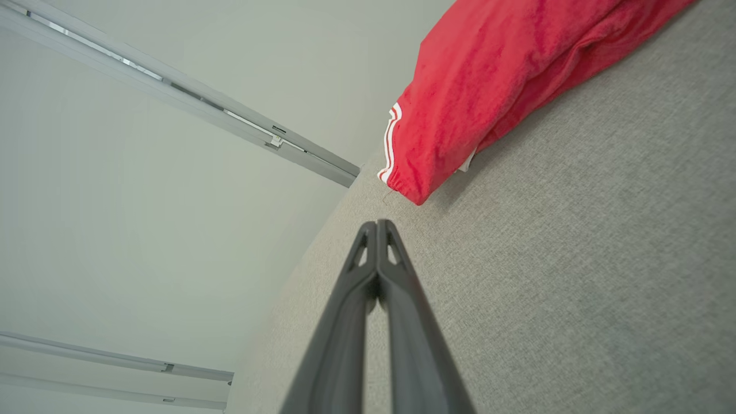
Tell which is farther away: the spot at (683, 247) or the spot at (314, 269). The spot at (314, 269).
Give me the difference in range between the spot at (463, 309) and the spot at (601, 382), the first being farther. 0.065 meters.
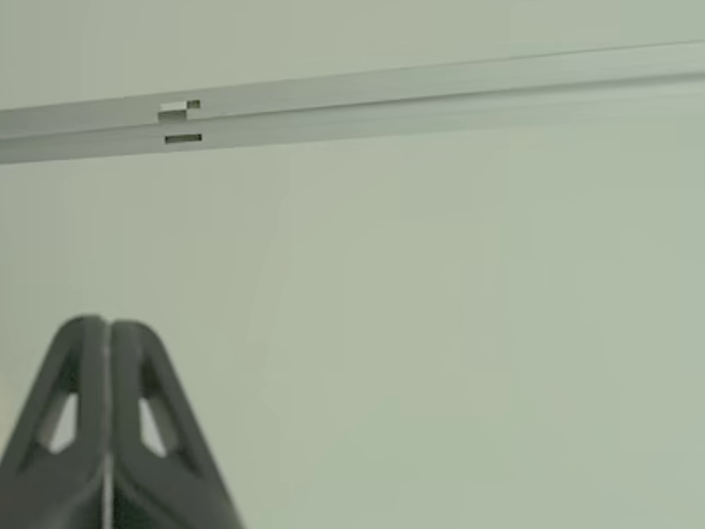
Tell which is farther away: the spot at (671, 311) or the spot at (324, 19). The spot at (671, 311).
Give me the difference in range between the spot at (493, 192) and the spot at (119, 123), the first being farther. 0.126 meters.
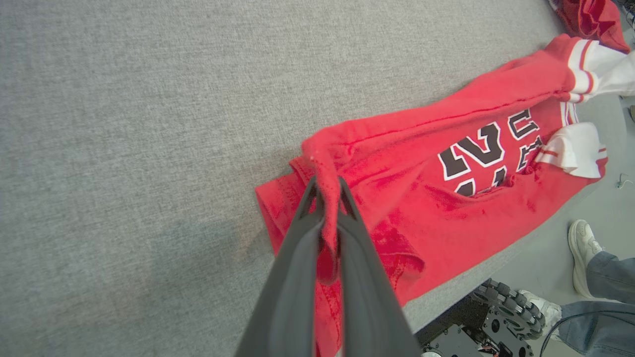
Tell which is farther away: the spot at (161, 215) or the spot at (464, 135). The spot at (464, 135).
